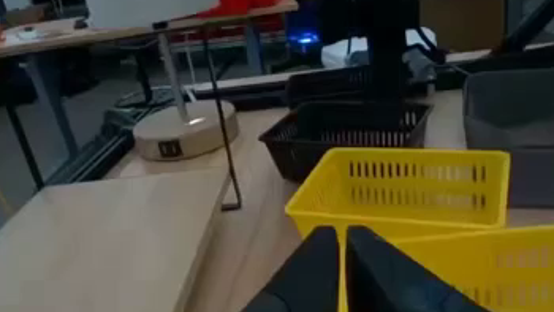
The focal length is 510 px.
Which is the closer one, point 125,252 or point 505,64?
point 125,252

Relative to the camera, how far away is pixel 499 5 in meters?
2.645

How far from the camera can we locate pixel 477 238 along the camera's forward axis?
317 millimetres

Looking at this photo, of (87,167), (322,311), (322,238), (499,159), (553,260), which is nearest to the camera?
(322,311)

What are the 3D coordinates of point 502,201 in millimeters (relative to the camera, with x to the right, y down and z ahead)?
(163, 33, 360)

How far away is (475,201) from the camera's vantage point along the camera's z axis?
42.2 centimetres

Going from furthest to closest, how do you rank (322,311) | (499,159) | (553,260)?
(499,159)
(553,260)
(322,311)

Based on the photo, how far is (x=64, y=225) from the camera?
1.553ft

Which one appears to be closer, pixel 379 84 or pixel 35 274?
pixel 35 274

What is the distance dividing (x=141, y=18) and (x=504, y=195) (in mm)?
452

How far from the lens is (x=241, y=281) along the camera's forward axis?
1.339ft

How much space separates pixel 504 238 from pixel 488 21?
267.8cm

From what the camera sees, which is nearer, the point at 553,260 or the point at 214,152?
the point at 553,260

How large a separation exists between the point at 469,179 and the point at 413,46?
0.401 meters

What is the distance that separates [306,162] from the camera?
20.93 inches

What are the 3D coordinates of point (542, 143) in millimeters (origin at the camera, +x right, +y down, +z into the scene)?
(286, -14, 536)

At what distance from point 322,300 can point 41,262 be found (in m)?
0.410

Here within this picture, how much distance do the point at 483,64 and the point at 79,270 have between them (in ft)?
1.958

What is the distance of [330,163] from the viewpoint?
1.506 ft

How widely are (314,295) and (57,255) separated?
40.8 centimetres

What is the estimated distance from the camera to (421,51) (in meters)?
0.769

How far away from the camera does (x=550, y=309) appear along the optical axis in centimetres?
31.5

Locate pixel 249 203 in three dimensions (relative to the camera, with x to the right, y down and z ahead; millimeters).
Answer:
(-27, 48, 522)
